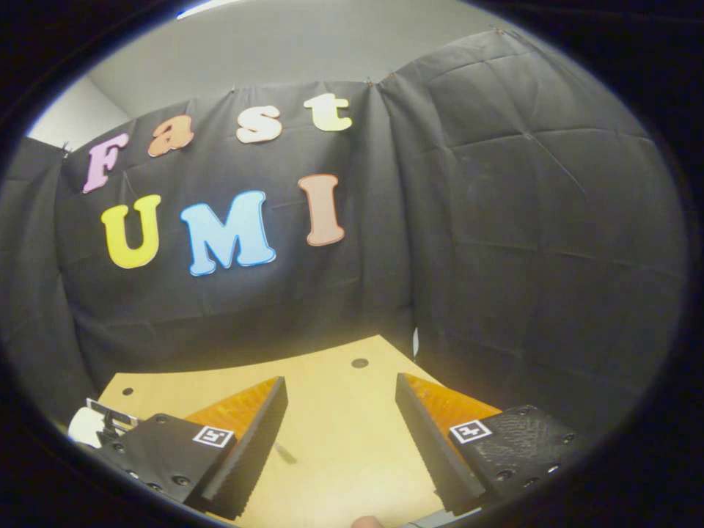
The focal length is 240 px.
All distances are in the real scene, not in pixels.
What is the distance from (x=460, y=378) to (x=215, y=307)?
990 millimetres

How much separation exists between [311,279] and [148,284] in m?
0.616

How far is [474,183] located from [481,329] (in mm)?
546

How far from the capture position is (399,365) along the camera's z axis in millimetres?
634

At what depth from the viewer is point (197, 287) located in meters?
0.703

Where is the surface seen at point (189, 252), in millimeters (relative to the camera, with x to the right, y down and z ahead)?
(-545, -59, 686)

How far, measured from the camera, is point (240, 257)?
0.755m

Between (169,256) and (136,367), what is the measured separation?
1.901 ft

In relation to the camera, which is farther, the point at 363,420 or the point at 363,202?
the point at 363,202

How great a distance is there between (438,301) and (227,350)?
2.699 feet

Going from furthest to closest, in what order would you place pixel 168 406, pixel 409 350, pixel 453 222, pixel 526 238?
1. pixel 409 350
2. pixel 453 222
3. pixel 526 238
4. pixel 168 406

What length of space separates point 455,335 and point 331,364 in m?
0.487

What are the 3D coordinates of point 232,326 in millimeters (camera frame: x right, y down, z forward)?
(-421, 246, 755)

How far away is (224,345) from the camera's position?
2.446ft

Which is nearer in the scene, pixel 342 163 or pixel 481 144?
pixel 481 144

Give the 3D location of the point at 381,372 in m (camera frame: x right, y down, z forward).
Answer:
(0.089, 0.336, 0.607)

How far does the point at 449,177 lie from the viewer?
73.0 cm

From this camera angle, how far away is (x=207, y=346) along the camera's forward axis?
721 millimetres

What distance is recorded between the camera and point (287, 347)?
84.2 centimetres

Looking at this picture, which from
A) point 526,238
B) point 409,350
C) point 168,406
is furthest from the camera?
point 409,350

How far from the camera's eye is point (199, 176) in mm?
670

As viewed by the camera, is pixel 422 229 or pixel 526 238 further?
pixel 422 229

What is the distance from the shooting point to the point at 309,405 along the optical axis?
1.545 ft
